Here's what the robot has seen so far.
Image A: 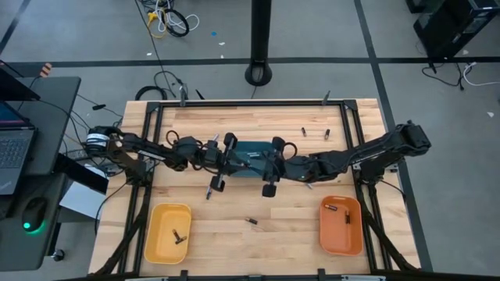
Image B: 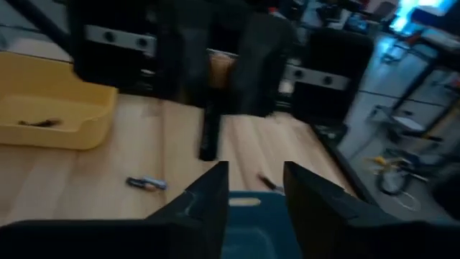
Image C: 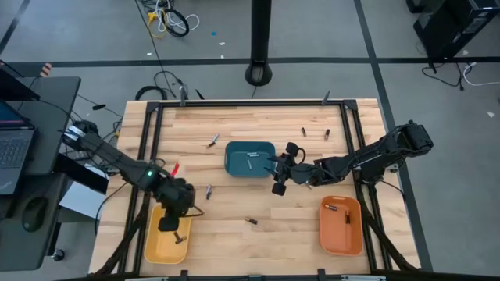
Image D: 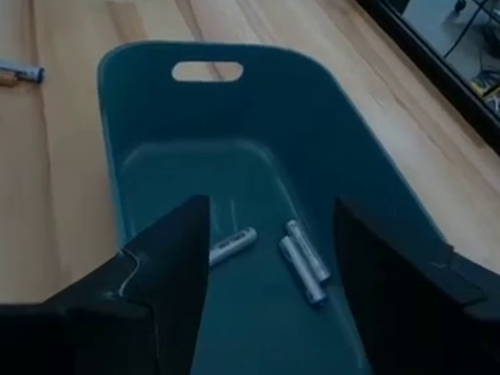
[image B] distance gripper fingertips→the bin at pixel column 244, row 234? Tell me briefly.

That's about 0.27 meters.

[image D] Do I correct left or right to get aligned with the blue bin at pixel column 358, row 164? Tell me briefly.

Right, I think.

